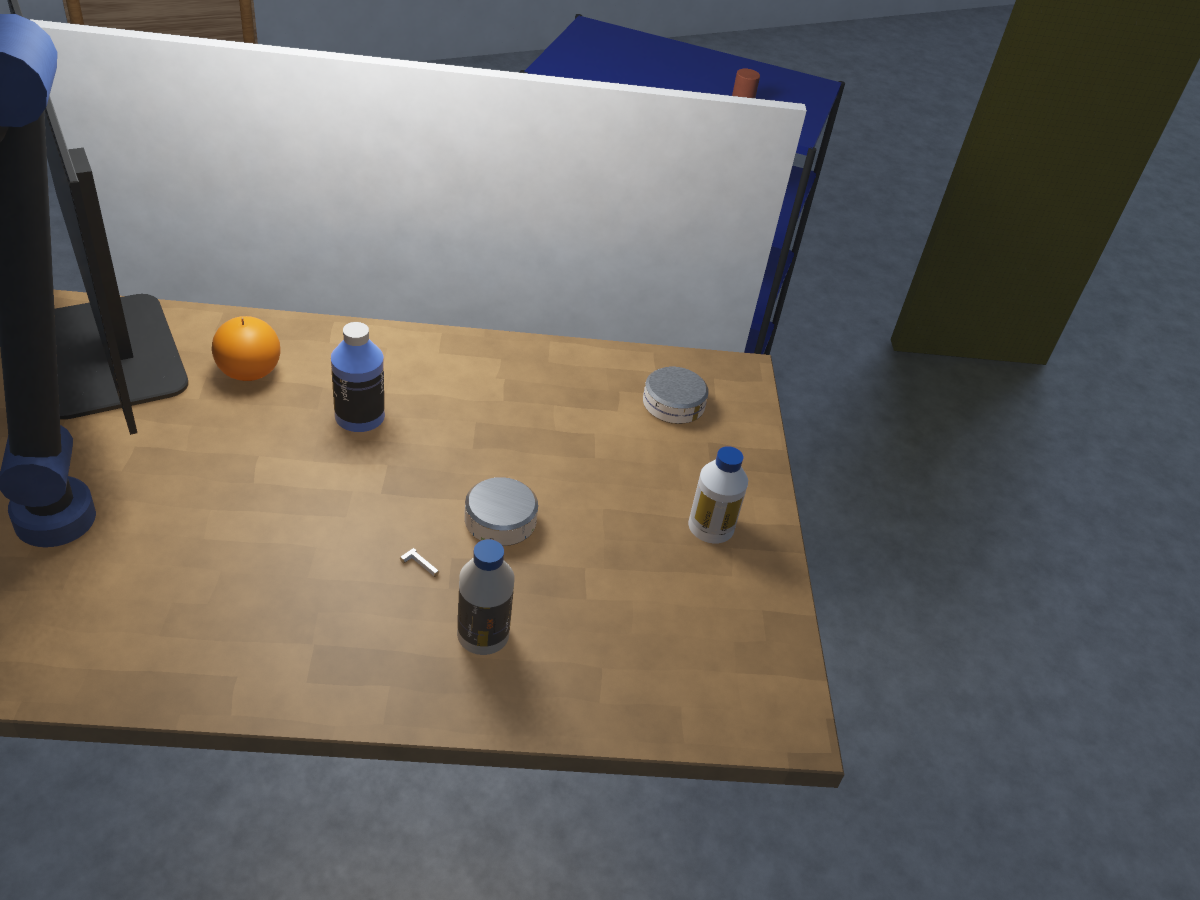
Depth of the bottle near (x=358, y=380) from the viewer, in metres?
Answer: 1.34
Not the pixel distance, the real one: how far is the can near (x=501, y=511) from the bottle near (x=358, y=380), in metres?
Answer: 0.24
Which object has the greater depth, the hex key near (x=419, y=561) or the spot at (x=577, y=52)?
Answer: spot at (x=577, y=52)
From the camera, how far is the spot at (x=106, y=404), in metres?
Answer: 1.37
Guess how far the can near (x=501, y=511) is from the lens. [metres]
Answer: 1.28
How far does the spot at (x=70, y=283) lie from the point of view of this shot, in metres?
Answer: 3.05
